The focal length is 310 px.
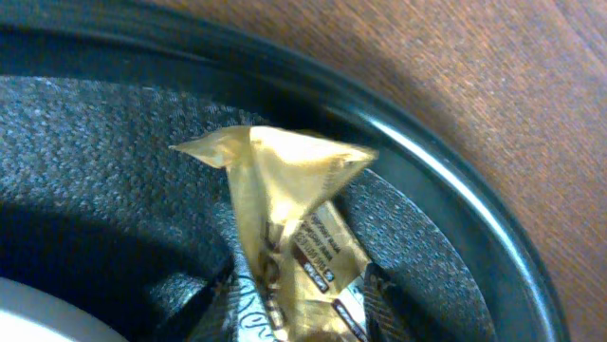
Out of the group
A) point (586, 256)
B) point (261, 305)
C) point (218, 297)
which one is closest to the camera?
point (218, 297)

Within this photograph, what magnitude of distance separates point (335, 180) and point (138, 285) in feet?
0.234

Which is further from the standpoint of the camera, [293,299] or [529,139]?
[529,139]

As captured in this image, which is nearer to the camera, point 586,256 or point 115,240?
point 115,240

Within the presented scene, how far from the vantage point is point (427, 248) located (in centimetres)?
11.5

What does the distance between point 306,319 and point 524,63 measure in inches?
4.85

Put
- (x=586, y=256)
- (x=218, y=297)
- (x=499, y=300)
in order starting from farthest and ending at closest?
(x=586, y=256)
(x=499, y=300)
(x=218, y=297)

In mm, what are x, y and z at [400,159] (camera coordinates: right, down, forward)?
(30, -4, 96)

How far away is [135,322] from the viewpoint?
100mm

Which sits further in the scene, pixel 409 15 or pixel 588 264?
pixel 588 264

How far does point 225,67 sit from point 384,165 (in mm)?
56

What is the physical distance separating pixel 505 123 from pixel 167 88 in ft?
0.402

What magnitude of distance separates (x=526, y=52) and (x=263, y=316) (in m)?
0.135

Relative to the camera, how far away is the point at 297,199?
0.271 ft

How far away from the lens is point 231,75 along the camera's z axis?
8.2 cm

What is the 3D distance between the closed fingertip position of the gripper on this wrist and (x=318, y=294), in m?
0.009

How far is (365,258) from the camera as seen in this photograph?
0.106 metres

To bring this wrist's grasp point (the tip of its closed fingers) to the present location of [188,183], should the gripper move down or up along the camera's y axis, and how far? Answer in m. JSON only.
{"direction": "up", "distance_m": 0.030}

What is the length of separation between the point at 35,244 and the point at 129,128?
0.143 ft

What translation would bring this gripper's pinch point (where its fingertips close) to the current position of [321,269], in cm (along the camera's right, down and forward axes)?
(0.7, -0.2, 0.4)

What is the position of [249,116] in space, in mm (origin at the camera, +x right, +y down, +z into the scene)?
(-16, -16, 91)

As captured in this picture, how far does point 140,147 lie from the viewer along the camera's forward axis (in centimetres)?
8.8

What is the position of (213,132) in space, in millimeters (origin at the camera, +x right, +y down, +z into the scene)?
(-27, -12, 91)

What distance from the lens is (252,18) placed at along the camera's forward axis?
0.092m

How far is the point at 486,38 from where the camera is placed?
0.111 m

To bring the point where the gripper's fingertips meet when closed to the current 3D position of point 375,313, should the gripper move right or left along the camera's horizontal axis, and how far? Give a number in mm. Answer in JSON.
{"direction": "right", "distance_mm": 20}

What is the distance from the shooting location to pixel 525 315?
120mm
